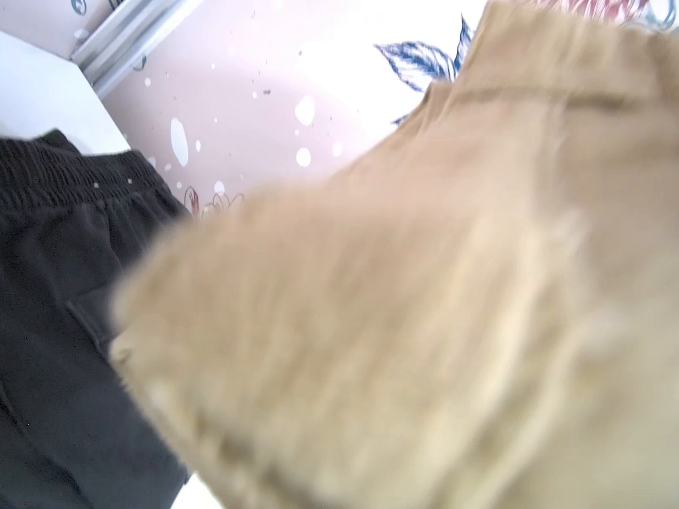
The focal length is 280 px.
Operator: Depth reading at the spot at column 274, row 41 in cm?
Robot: It's roughly 39.2 centimetres from the lens.
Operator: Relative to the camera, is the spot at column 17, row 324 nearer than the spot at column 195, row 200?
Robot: Yep
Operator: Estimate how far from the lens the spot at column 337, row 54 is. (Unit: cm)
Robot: It's 39.2 centimetres away.
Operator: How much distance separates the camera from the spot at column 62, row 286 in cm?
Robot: Approximately 16.6 centimetres.
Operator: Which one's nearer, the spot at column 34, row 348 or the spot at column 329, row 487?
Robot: That's the spot at column 329, row 487.
